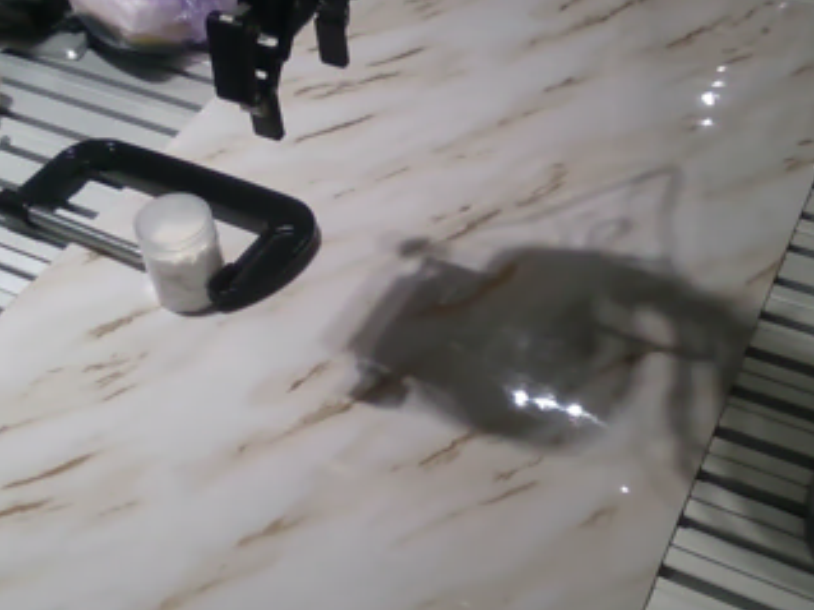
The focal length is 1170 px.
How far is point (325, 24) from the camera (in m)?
0.836
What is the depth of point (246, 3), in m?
0.737
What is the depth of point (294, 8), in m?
0.753
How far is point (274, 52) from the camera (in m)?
0.759
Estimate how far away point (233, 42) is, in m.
0.726
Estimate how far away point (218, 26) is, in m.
0.725
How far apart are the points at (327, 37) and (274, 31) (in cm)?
9.0
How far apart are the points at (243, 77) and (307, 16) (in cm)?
7.7
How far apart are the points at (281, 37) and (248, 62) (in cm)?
3.4
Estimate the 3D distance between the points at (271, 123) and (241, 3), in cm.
8.7
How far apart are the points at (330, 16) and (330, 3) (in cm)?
3.5
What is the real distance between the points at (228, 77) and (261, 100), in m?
0.027
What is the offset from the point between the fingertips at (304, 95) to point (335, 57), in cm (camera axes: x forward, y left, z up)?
2.0, -2.0, 3.2
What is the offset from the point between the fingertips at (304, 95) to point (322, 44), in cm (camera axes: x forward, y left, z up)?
1.7, -1.1, 4.1
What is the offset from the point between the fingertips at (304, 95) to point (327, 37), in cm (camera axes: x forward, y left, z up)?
0.9, -1.5, 4.4
